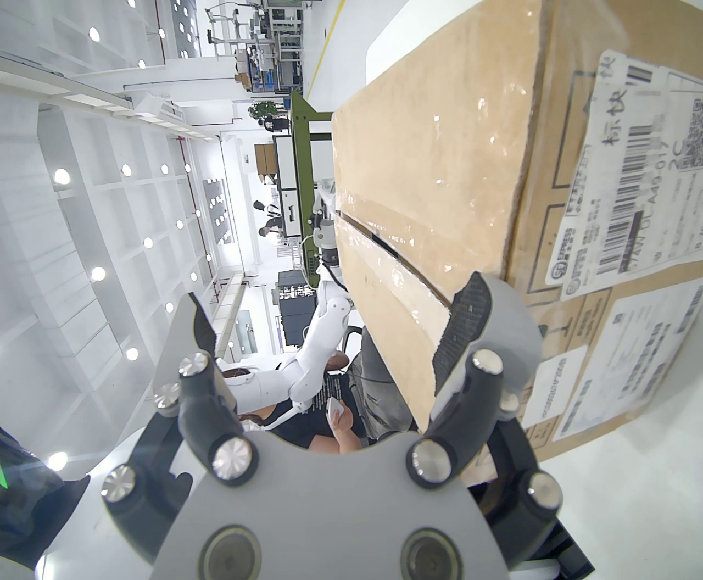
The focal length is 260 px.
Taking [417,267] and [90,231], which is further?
[90,231]

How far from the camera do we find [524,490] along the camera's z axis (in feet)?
0.180

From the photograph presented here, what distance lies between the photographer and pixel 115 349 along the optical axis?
4415 mm

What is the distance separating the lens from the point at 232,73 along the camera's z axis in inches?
197.61

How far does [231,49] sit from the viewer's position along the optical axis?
509.4cm

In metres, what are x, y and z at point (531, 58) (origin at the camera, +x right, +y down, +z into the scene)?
(0.056, -0.064, 0.067)

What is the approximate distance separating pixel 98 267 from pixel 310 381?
214.58 inches

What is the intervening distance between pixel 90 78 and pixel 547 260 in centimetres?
639.0

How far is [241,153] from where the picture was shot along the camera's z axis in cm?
625.4

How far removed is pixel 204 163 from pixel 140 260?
2992 millimetres

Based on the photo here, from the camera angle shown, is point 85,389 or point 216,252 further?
point 216,252

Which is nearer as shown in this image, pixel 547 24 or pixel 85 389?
pixel 547 24

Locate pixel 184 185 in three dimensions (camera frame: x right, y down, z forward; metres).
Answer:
(-3.857, -2.390, 6.462)

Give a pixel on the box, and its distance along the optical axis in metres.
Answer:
(439, 165), 0.116 metres

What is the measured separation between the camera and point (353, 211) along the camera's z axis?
0.946 ft

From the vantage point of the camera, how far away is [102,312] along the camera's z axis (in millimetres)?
4302

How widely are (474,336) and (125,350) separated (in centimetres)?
605.5

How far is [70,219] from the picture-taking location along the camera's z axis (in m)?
3.952
